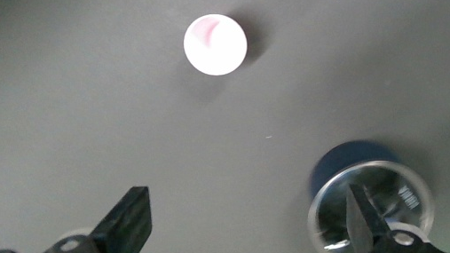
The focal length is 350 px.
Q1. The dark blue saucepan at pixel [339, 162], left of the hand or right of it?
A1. Going by the photo, right.

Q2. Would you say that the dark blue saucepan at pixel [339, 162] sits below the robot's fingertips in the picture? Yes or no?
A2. No.

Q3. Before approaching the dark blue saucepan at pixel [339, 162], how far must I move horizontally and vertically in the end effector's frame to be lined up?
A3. Move 10.7 cm to the right and 8.7 cm down.

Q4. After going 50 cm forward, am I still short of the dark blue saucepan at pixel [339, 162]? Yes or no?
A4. No.

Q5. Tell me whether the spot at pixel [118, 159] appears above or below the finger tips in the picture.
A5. The spot at pixel [118, 159] appears above the finger tips in the picture.

